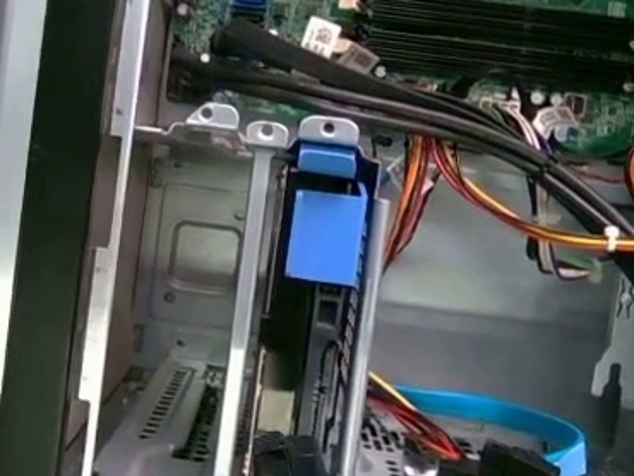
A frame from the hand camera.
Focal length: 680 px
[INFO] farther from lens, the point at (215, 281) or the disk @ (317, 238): point at (215, 281)
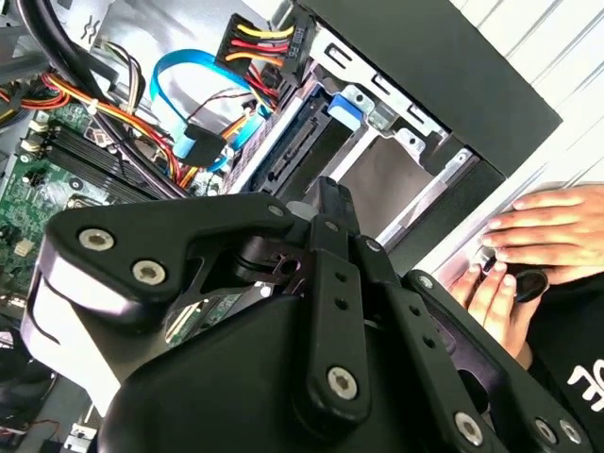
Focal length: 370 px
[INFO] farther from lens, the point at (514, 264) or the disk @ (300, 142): point at (514, 264)
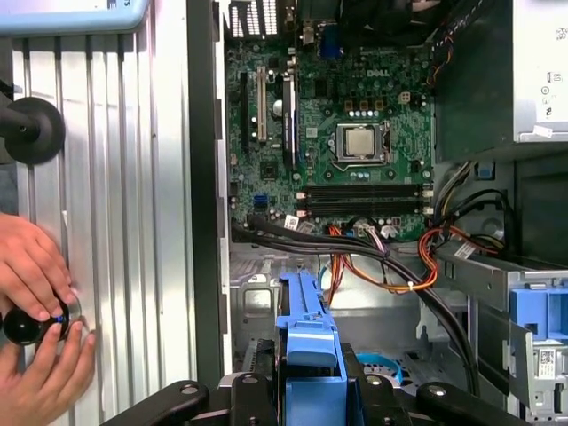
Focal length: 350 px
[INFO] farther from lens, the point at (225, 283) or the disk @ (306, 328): point at (225, 283)
